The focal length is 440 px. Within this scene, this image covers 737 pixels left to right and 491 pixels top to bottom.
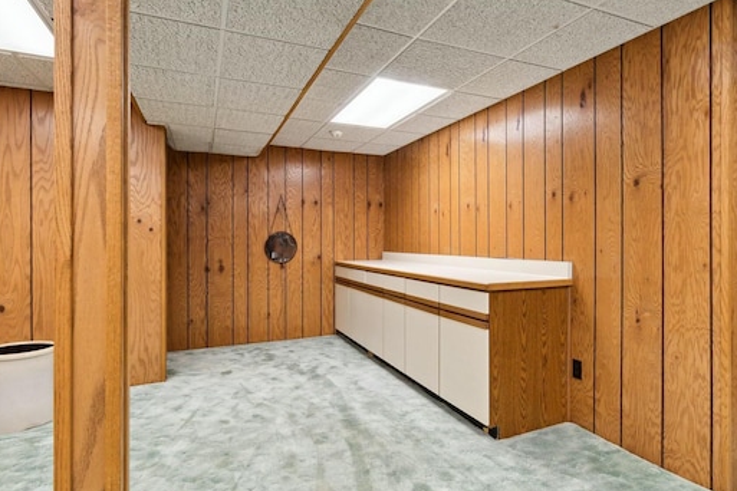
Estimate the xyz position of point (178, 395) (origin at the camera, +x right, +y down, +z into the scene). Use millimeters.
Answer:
(-1377, 1106, 3304)

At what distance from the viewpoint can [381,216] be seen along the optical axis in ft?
18.1

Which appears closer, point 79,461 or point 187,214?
point 79,461

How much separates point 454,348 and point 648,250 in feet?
4.08

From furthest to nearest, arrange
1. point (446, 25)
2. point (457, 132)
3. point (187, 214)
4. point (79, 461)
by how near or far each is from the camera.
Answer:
1. point (187, 214)
2. point (457, 132)
3. point (446, 25)
4. point (79, 461)

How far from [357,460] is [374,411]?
659 millimetres

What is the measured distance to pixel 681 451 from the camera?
194 centimetres

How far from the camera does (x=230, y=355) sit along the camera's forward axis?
175 inches

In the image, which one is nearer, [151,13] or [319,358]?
[151,13]

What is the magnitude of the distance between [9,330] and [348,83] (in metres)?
3.03

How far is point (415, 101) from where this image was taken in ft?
11.3

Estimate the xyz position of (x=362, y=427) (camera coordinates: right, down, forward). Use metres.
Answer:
(-0.03, 1.11, 2.64)

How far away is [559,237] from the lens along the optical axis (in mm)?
2736

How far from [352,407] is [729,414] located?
6.87 feet

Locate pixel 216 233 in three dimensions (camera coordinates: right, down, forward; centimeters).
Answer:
(-162, -12, 490)

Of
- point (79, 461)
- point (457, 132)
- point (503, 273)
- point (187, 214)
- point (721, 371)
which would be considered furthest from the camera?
point (187, 214)

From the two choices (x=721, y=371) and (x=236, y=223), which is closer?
(x=721, y=371)

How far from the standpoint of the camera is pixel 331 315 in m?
5.29

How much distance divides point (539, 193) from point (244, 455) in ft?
7.82

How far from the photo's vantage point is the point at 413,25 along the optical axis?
7.18ft

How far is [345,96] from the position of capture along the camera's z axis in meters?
3.25

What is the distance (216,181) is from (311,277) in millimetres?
1463

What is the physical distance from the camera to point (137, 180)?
12.4 ft
